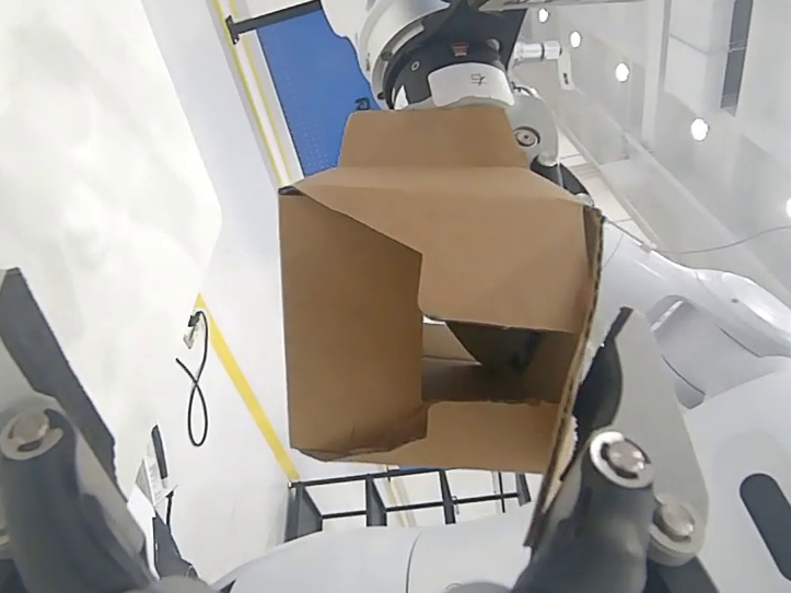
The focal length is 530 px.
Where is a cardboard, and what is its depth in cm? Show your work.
Location: (438, 276)
Edges: (282, 289), (595, 289)
Span in pixels = 595 - 282 = 313 px
Real span ≈ 7.5 cm
Depth = focal length × real span / span in pixels = 530 × 7.5 / 313 = 12.7 cm
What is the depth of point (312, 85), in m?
3.09
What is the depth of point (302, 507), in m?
2.46
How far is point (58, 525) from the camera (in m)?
0.07
